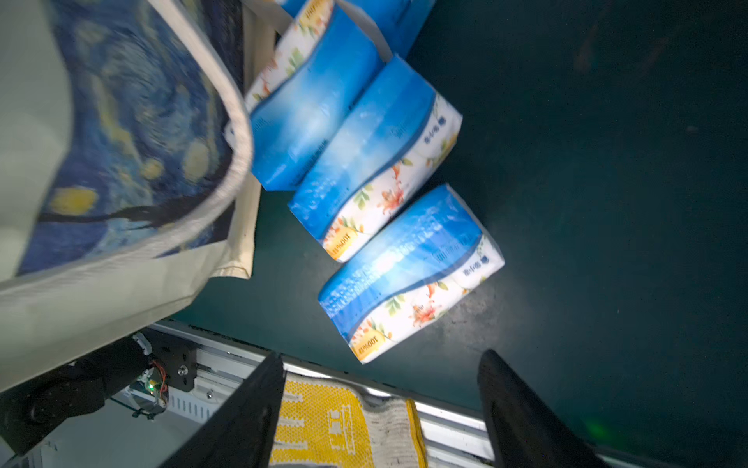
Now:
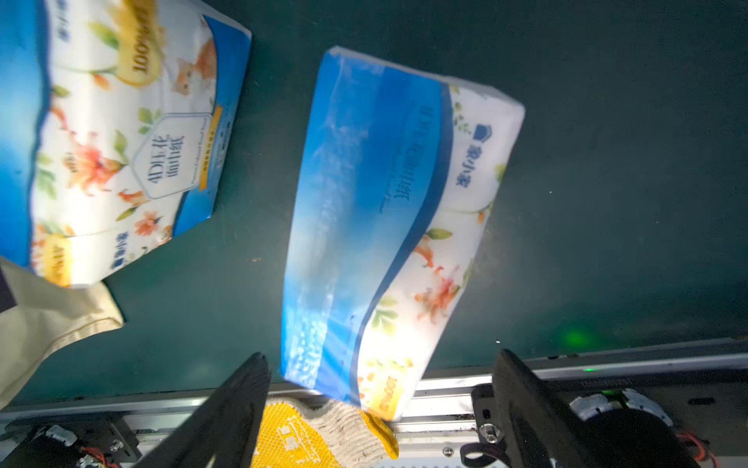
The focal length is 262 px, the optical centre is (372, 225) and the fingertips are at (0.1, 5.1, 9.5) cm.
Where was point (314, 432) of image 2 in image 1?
[362, 425]
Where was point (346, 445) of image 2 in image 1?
[385, 447]
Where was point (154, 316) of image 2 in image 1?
[260, 283]
